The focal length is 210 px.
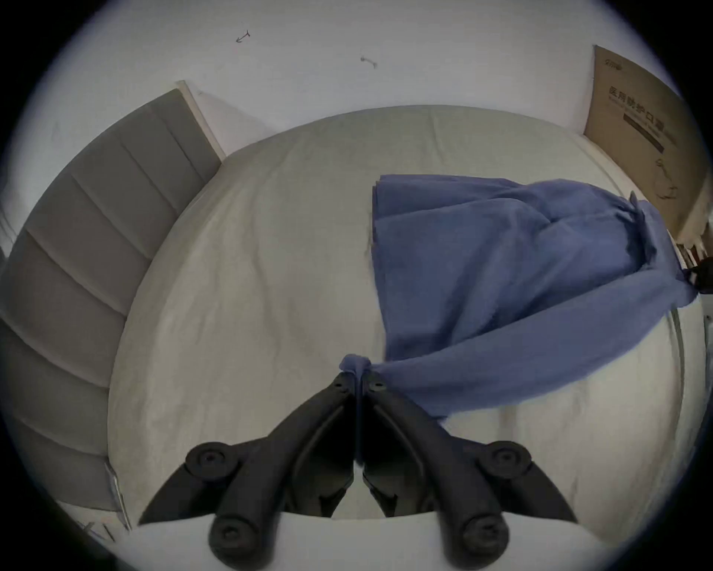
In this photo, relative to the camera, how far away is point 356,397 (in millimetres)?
88

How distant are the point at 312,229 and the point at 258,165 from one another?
335 mm

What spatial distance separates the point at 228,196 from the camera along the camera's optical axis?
0.36 m

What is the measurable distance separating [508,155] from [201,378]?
55.0 centimetres

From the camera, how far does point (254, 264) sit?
0.23 meters

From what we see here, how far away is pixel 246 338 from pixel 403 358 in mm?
144

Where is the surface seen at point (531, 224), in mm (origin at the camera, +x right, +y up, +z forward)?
(183, 65, 166)

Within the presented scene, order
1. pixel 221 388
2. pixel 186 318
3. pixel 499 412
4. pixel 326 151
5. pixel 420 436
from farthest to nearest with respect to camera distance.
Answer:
1. pixel 326 151
2. pixel 186 318
3. pixel 221 388
4. pixel 499 412
5. pixel 420 436

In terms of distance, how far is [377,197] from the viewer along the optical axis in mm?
239

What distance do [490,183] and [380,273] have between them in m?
0.20

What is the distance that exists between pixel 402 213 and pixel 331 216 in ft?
0.28

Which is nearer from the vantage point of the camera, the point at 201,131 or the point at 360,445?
the point at 360,445

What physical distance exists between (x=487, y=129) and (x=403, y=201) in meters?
0.38

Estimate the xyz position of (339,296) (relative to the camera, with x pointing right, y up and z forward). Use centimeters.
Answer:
(-1.5, -0.9, 18.5)

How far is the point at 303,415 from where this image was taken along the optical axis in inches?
2.65

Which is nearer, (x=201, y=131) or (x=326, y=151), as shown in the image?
(x=326, y=151)

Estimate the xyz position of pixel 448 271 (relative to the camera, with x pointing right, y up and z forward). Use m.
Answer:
(0.077, 0.013, 0.167)

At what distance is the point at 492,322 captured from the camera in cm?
13.7

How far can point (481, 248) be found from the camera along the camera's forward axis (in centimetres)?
16.8

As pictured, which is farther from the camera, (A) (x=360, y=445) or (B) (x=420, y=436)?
(A) (x=360, y=445)

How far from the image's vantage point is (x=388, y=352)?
0.15 metres

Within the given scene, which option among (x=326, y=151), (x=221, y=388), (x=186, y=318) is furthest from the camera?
(x=326, y=151)

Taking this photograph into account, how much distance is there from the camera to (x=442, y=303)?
0.510 ft
